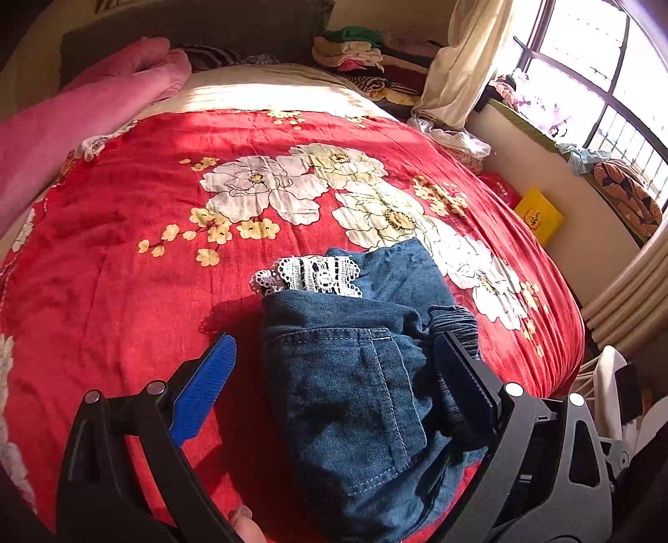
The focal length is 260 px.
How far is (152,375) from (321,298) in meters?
0.141

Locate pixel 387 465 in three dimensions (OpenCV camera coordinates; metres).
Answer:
(0.029, 0.105, 0.104)

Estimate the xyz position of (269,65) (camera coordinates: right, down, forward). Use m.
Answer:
(-0.389, -1.228, 1.184)

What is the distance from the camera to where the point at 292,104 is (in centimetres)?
59.2

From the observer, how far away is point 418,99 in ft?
4.637

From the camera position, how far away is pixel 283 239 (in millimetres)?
256

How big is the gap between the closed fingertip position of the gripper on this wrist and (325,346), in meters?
0.014

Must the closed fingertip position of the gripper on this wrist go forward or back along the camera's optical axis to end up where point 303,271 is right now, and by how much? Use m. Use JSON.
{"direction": "forward", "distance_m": 0.046}

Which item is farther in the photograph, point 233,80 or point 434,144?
point 233,80

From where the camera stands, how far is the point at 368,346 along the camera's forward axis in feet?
0.469

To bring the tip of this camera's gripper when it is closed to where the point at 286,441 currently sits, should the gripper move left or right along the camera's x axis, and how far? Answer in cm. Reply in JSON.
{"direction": "left", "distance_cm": 2.5}

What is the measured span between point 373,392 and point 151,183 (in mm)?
344

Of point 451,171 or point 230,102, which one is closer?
point 451,171

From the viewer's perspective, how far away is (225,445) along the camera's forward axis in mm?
130

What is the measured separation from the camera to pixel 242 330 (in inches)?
7.34

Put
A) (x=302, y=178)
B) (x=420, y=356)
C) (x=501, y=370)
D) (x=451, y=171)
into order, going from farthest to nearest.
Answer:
(x=451, y=171) > (x=302, y=178) > (x=501, y=370) > (x=420, y=356)

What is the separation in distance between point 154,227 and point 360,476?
28.3 centimetres

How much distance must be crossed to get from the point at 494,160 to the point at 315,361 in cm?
186.5

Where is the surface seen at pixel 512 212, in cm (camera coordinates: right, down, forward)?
(37.7, -11.4, 43.6)

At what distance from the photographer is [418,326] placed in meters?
0.163

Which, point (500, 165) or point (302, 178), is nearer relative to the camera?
point (302, 178)

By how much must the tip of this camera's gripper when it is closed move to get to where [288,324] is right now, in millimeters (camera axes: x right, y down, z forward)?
(-27, 0, 23)

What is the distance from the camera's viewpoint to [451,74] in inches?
47.88

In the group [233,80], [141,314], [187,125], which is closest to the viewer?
[141,314]

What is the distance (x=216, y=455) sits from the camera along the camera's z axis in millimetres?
123

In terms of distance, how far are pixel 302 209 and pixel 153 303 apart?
18.8 centimetres

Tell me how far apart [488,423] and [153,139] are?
54.7 cm
